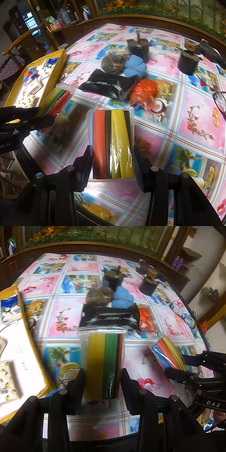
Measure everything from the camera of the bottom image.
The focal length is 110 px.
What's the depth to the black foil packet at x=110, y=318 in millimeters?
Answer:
The black foil packet at x=110, y=318 lies at roughly 210 mm from the camera.
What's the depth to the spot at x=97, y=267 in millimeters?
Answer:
The spot at x=97, y=267 lies at roughly 396 mm from the camera.
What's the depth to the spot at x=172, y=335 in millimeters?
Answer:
The spot at x=172, y=335 lies at roughly 287 mm from the camera.
